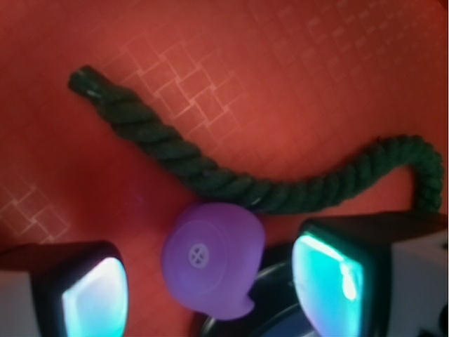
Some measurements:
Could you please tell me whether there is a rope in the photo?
Yes, there is a rope in the photo.
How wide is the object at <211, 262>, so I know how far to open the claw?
It measures about 29 millimeters.
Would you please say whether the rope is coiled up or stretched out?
Stretched out, with some bends
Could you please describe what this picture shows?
A dark green twisted rope and a rounded purple object lie on a shiny red surface with a woven-looking pattern, next to a dark curved item, with the gripper's two fingers glowing blue-green at the lower edge.
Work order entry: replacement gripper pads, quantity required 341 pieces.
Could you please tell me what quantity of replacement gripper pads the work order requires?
The work order requires 341 pieces.
